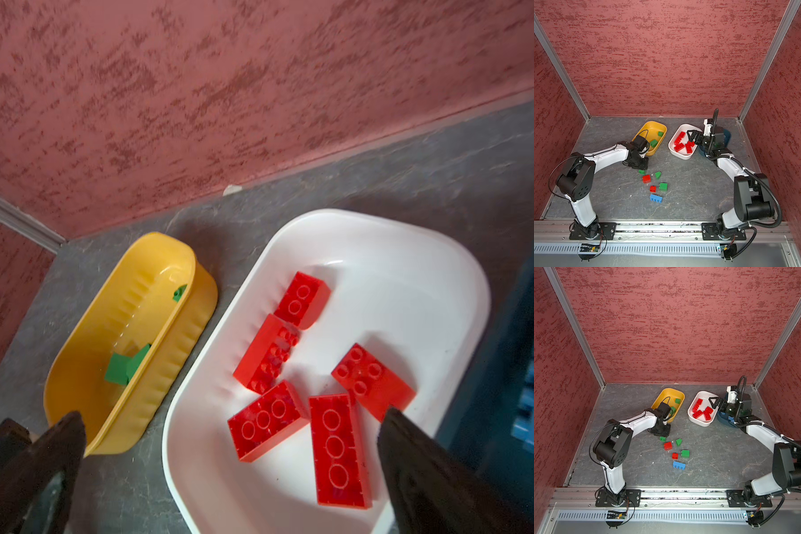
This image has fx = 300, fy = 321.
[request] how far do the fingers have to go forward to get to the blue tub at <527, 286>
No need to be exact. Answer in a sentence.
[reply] For the fingertips to be even with the blue tub at <527, 286>, the arm must advance 71 mm.
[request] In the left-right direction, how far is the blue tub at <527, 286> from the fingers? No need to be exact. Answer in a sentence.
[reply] To line the gripper up with the blue tub at <527, 286>, it needs to move 160 mm to the right.
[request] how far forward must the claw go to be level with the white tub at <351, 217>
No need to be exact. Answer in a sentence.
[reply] The along-axis distance from the fingertips to the white tub at <351, 217> works out to 168 mm.
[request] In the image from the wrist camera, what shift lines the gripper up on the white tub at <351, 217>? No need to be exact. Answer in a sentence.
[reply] To aim the arm at the white tub at <351, 217>, jog it 103 mm to the right and 6 mm up.
